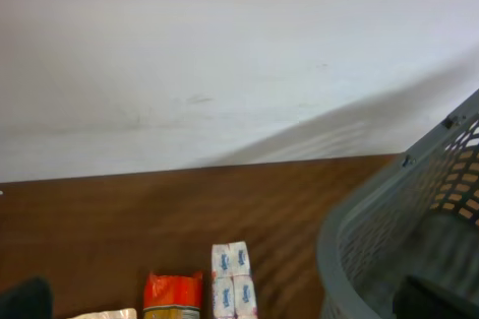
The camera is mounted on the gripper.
What is the distance that the fingertips are from the orange pack?

about 42.5 cm

The white carton at x=224, y=285 is to the right of the end effector, true? Return a boolean.

false

Robot, how far forward along the gripper's axis is the white carton at x=224, y=285 from your fingertips?

about 27.3 cm

